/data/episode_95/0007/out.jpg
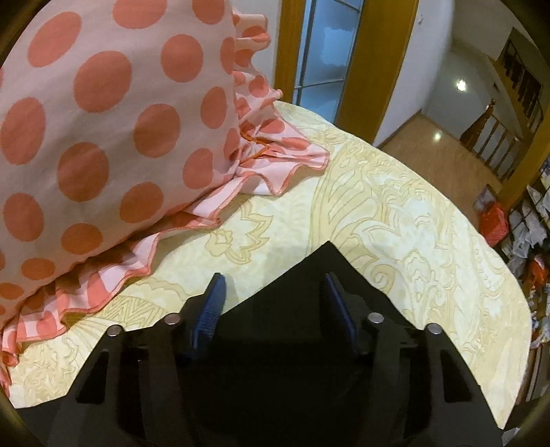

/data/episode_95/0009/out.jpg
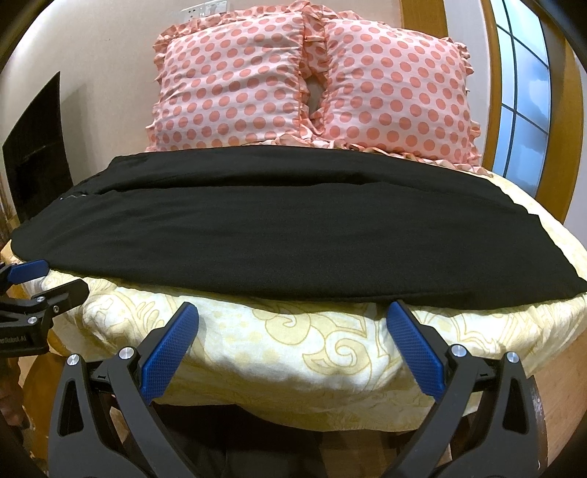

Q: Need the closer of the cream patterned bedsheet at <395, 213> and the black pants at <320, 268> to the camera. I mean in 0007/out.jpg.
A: black pants
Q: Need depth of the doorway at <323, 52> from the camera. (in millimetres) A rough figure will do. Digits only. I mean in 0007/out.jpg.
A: 839
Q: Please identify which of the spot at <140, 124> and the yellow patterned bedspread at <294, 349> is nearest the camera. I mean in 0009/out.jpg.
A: yellow patterned bedspread at <294, 349>
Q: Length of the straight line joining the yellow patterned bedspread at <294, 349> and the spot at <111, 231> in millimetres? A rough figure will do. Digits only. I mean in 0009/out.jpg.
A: 216
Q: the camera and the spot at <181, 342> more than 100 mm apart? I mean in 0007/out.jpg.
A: no
